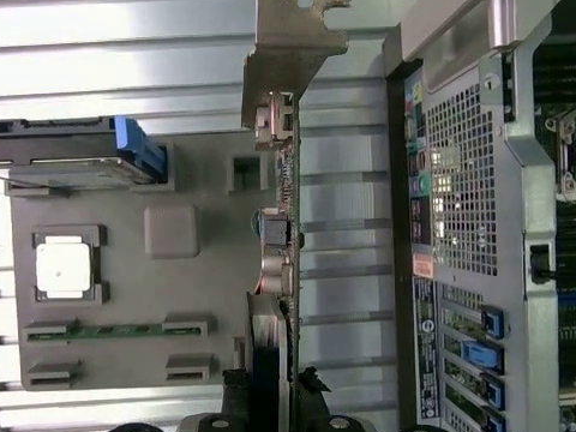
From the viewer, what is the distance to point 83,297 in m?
0.365

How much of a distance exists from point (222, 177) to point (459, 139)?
0.597ft

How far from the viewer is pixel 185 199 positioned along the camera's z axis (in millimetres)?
389

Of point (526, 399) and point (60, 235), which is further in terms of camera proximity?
point (60, 235)

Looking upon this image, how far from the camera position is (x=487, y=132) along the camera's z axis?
27.6cm

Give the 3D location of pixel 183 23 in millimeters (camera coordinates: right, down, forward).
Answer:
(-88, -160, 396)

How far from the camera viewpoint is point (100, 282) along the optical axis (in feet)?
1.224

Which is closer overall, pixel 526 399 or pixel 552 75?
pixel 526 399

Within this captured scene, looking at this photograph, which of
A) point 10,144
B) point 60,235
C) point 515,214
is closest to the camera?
point 10,144

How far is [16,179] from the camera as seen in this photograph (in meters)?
0.287

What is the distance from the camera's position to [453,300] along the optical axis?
13.09 inches

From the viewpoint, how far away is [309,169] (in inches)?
15.96

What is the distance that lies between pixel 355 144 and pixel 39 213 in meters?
0.270

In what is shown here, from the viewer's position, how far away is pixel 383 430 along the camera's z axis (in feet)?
1.338

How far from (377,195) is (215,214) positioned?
0.138 m

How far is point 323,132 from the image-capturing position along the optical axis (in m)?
0.407

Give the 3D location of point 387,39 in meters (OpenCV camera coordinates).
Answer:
(0.078, -0.141, 0.392)

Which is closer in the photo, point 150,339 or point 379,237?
point 150,339

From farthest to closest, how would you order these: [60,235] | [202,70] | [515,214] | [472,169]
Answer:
1. [202,70]
2. [60,235]
3. [472,169]
4. [515,214]

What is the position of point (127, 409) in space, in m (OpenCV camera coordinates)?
(-0.138, 0.167, 0.387)

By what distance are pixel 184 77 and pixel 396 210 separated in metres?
0.208

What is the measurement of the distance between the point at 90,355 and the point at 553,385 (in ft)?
1.078

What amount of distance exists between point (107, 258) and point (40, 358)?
10.1cm
